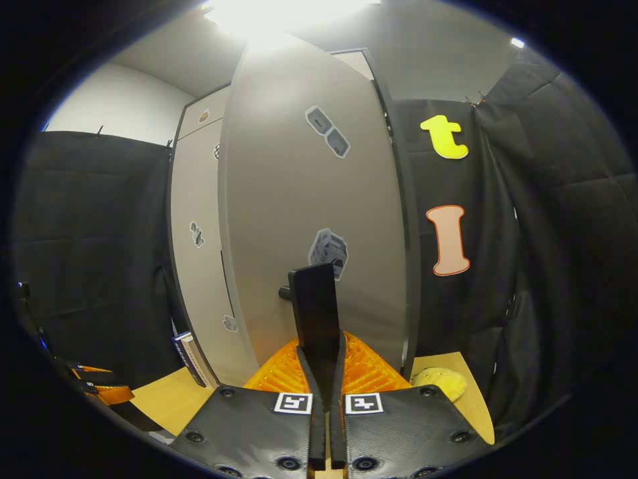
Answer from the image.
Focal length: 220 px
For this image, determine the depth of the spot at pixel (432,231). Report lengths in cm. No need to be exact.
about 76cm
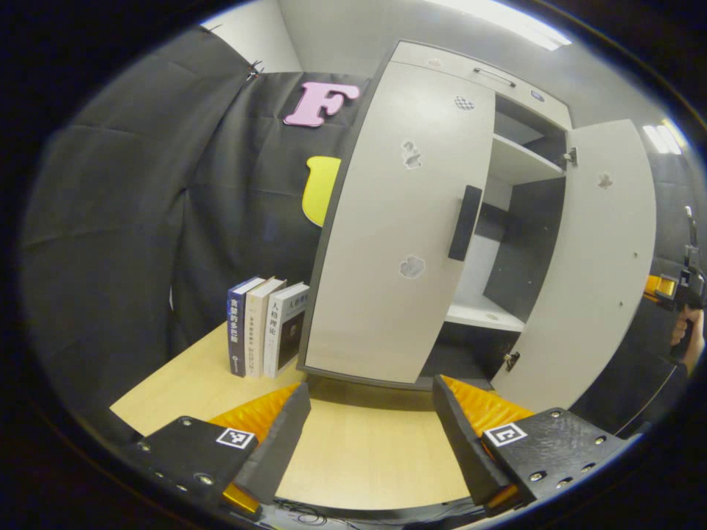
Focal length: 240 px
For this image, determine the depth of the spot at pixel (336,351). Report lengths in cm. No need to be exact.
about 51cm
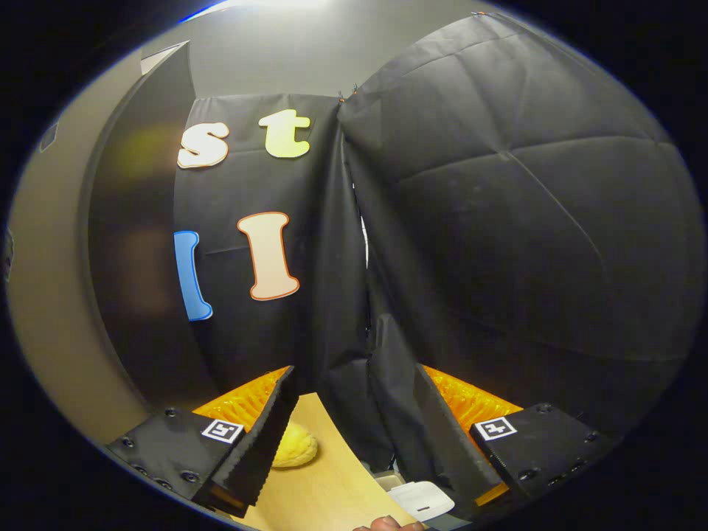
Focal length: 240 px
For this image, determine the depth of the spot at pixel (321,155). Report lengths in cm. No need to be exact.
about 84cm
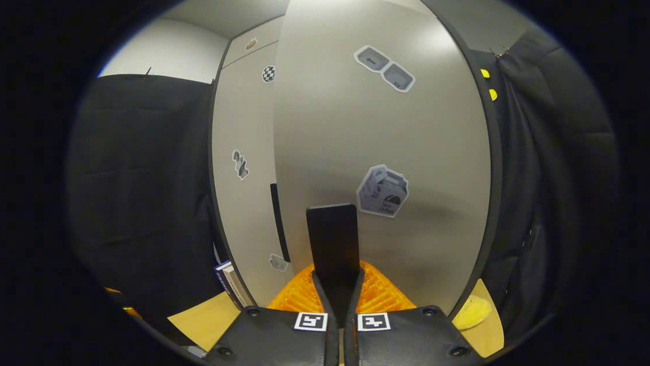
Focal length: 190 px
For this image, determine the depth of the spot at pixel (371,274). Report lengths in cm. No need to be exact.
about 11cm
